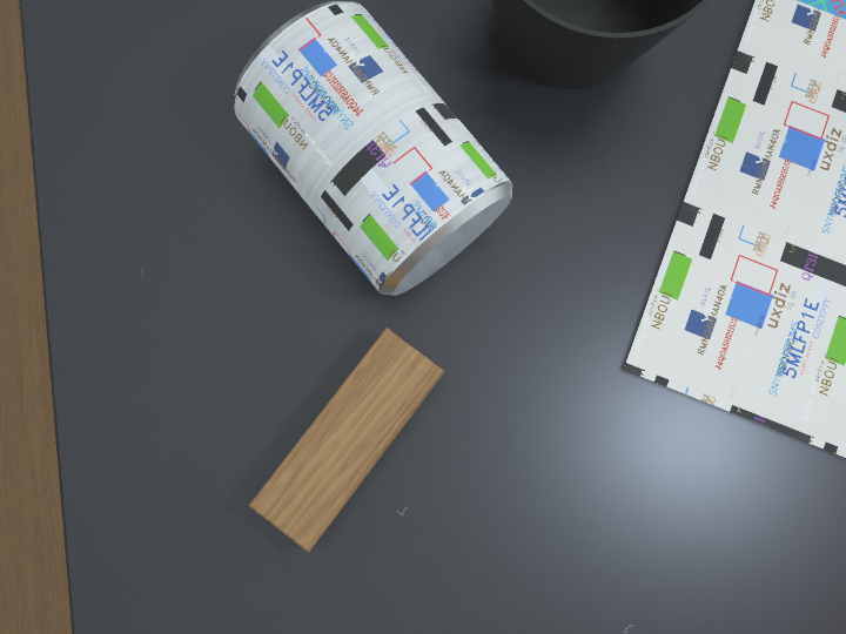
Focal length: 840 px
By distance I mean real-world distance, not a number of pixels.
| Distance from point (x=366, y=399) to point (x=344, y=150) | 107 millimetres |
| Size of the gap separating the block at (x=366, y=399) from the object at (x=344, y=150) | 14 millimetres |
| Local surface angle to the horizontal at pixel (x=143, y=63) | 0° |
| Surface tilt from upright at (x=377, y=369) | 90° |
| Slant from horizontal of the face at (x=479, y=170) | 38° |
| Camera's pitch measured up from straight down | 9° |
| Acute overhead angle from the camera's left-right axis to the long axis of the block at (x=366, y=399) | 53° |
